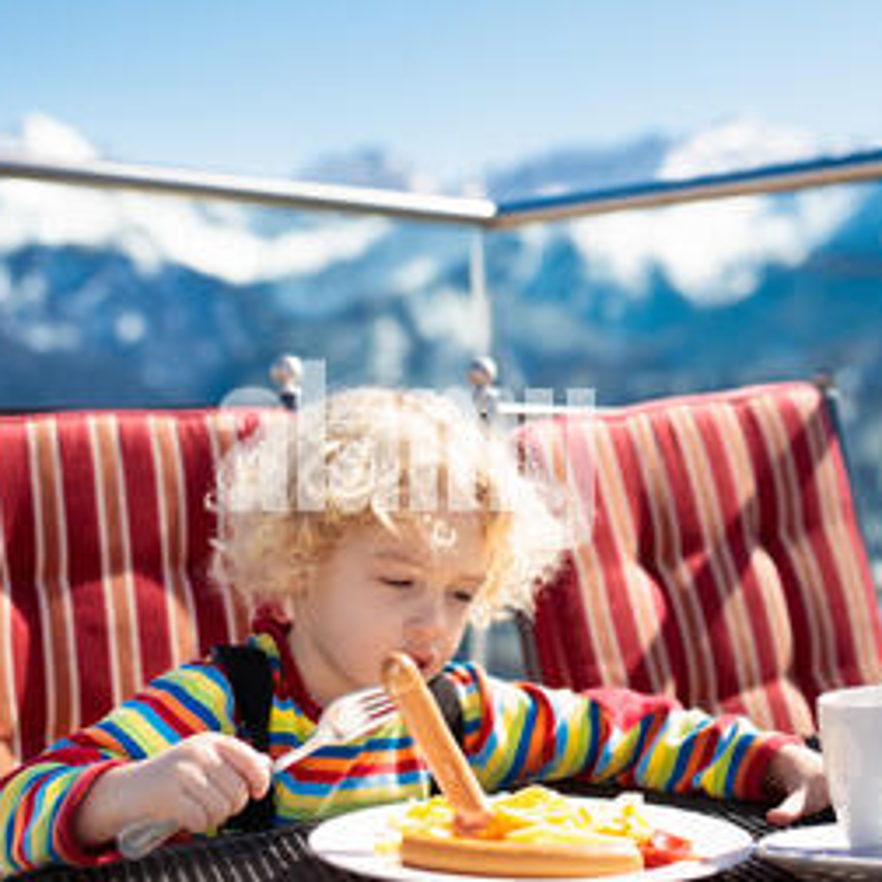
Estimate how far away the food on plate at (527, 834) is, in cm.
98.4
